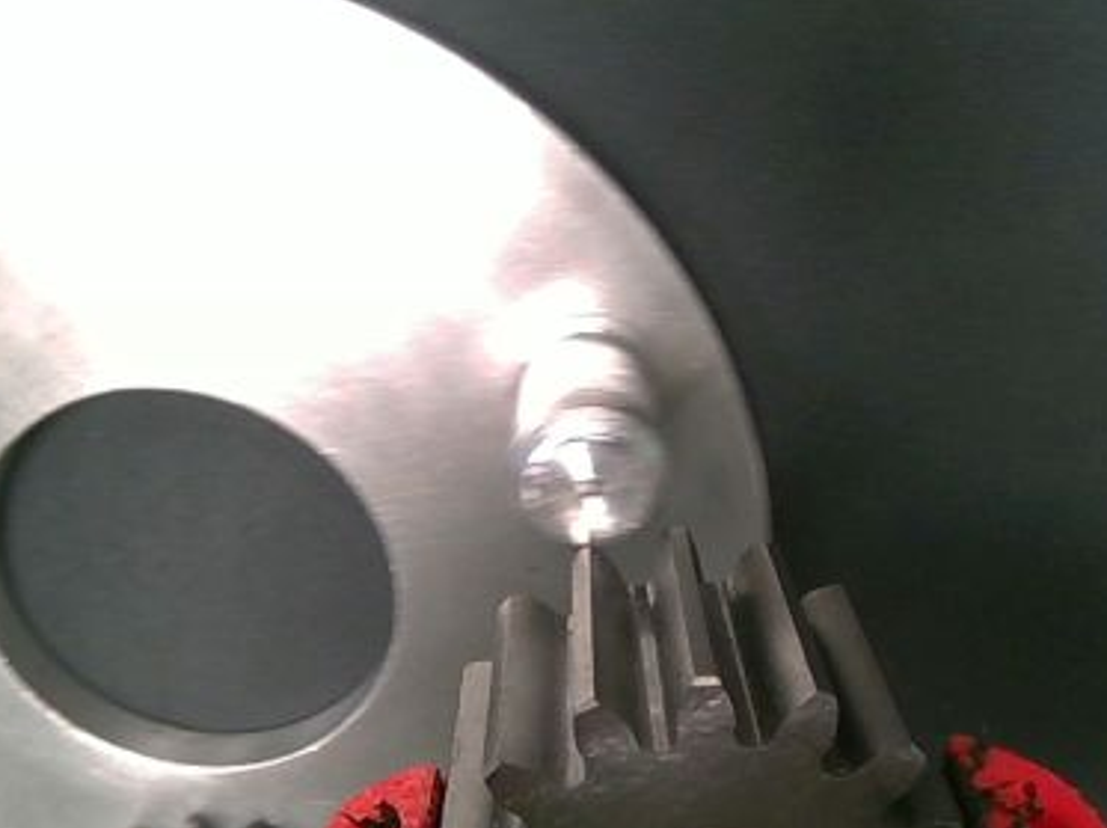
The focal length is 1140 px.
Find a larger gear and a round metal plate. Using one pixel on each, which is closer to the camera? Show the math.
Larger gear: pixel (701, 808), depth ≈ 8.2 cm
Round metal plate: pixel (114, 170), depth ≈ 11.4 cm
Compare the depths: 8.2 < 11.4
Closer: larger gear
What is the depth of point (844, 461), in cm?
13.5
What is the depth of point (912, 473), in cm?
13.6
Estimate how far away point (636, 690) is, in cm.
8.4
